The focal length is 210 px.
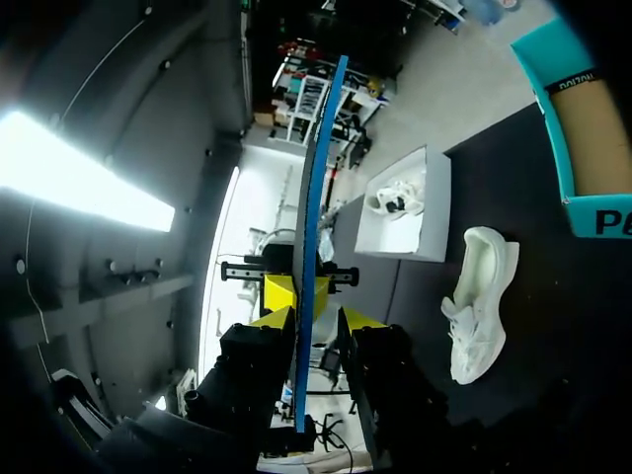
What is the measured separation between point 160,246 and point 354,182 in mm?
3989

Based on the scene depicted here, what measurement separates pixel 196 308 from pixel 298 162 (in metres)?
4.46

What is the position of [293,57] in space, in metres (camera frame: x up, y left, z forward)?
(2.764, 0.380, 2.430)

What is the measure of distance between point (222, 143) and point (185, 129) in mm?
1569

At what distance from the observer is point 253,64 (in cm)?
309.5

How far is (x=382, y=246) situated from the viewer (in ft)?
2.55

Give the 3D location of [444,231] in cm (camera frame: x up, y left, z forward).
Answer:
(0.3, -31.3, 44.8)

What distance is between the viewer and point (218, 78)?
9.330ft

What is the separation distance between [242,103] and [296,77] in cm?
177.5

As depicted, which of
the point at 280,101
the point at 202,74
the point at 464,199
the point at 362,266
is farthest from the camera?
the point at 280,101

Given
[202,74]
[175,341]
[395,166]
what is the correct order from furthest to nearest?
[175,341] → [202,74] → [395,166]

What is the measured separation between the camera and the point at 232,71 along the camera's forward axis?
281.9 cm

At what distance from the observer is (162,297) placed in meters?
3.55

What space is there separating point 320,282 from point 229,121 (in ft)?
17.80

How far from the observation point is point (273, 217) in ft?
15.68

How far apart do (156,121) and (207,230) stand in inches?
113.11

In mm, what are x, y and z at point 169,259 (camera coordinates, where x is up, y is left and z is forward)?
(-564, 3188, 3655)

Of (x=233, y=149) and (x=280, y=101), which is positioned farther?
(x=233, y=149)

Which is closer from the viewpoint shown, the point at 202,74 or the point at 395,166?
the point at 395,166

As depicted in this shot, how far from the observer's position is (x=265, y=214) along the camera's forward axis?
476.4 centimetres

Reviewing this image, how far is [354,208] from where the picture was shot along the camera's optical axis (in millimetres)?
1218

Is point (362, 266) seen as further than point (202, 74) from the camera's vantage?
No

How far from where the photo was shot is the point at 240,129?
468.8 cm
